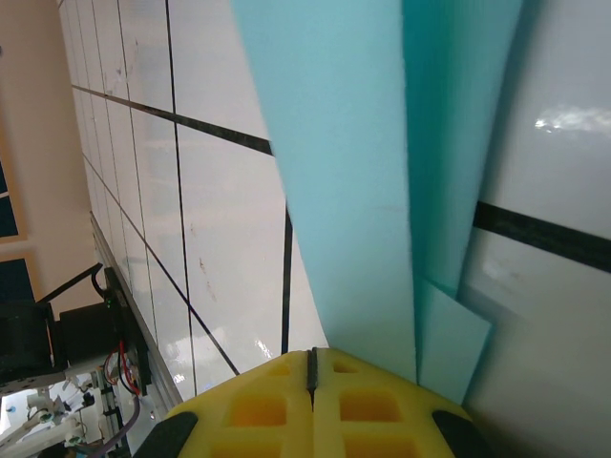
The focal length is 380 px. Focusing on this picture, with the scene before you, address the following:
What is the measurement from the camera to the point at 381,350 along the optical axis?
78mm

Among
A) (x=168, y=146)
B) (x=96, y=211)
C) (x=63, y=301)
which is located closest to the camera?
(x=168, y=146)

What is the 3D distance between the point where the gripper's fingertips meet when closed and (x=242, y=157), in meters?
0.070

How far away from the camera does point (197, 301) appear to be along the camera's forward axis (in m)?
0.197

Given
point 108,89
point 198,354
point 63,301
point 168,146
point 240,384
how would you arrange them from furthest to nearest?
point 63,301 → point 108,89 → point 198,354 → point 168,146 → point 240,384

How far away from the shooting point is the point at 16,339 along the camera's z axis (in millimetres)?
366

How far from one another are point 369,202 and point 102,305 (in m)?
0.459

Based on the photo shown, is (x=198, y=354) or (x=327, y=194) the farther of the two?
(x=198, y=354)

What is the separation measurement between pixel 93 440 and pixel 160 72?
1.425 m

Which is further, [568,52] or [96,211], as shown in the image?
[96,211]

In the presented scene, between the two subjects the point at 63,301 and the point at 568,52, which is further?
the point at 63,301

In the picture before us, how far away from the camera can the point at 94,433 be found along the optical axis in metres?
1.224

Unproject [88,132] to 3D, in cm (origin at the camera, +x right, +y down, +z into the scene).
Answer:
(-28.0, -13.0, 48.3)

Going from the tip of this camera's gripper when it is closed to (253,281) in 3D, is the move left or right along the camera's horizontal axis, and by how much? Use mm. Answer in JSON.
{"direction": "left", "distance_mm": 20}

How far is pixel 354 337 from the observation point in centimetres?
8.5

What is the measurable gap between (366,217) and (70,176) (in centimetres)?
69.1

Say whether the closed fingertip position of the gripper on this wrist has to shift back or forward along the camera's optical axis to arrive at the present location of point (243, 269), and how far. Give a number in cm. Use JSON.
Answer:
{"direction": "forward", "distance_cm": 4.5}

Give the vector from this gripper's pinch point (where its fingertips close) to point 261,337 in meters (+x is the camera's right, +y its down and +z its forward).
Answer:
(-0.018, 0.003, 0.042)

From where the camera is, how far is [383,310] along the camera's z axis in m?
0.074

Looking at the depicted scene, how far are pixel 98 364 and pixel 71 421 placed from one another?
104.8 centimetres

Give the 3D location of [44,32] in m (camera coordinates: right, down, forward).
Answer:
(-0.380, -0.292, 0.544)

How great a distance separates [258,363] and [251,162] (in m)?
0.075

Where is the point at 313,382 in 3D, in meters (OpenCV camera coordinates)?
(0.002, 0.029, 0.073)

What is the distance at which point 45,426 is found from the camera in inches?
46.59

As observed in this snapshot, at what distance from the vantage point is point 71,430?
120.0 centimetres

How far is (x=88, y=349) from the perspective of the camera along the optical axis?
40.8 centimetres
